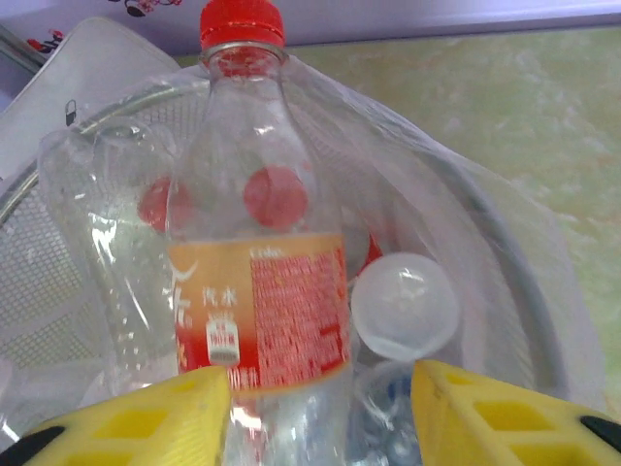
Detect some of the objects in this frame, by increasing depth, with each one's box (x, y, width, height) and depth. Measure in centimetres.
- clear plastic bottle: [167, 0, 185, 466], 11.2 cm
- metal mesh basket: [0, 83, 568, 313], 20.6 cm

